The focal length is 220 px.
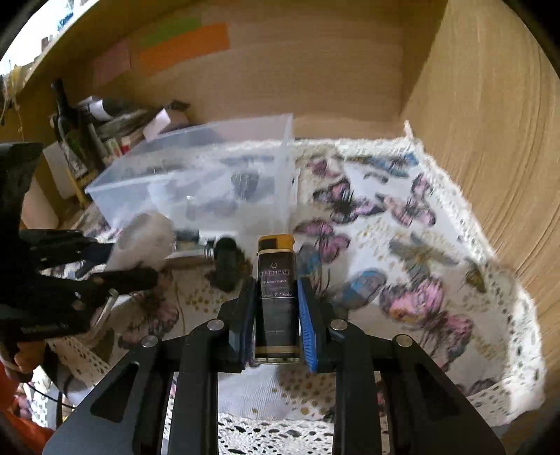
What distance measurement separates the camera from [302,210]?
231 mm

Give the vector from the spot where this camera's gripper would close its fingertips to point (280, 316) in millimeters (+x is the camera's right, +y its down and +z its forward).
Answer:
(2, 7, -24)

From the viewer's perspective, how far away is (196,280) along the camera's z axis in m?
0.179

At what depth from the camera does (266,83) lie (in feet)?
1.092

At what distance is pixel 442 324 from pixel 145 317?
24.1cm

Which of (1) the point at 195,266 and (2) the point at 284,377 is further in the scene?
(1) the point at 195,266

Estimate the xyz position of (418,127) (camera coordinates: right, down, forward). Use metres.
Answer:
(0.228, -0.167, 0.257)

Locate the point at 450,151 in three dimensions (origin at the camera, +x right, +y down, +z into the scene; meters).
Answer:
(0.215, -0.099, 0.186)

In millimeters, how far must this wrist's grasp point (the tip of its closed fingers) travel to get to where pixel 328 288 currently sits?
52

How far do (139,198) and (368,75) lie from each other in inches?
16.13

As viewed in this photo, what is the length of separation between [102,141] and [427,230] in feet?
1.834

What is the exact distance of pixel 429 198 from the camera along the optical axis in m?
0.224

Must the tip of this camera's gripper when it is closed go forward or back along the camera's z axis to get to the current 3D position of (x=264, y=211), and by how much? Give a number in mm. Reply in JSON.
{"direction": "forward", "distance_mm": 62}

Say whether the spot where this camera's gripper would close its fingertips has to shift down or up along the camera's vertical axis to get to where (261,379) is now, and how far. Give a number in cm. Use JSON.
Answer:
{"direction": "down", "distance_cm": 5.7}

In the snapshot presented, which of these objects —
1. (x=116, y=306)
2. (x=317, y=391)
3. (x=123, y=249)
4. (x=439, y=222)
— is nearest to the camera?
(x=317, y=391)

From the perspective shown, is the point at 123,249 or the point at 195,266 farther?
the point at 195,266

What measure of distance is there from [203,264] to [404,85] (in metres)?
0.427

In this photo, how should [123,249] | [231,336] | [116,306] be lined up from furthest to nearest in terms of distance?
[116,306]
[123,249]
[231,336]

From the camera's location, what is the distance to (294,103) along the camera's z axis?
1.167 ft

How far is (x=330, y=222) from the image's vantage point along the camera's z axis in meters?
0.215

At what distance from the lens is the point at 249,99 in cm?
35.9

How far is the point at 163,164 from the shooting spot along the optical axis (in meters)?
0.355

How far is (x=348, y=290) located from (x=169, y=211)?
0.613ft

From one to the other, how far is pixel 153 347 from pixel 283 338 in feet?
0.202

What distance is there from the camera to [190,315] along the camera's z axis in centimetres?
15.4

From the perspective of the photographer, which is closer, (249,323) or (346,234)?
(249,323)

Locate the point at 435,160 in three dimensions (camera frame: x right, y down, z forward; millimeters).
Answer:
(214, -95, 217)
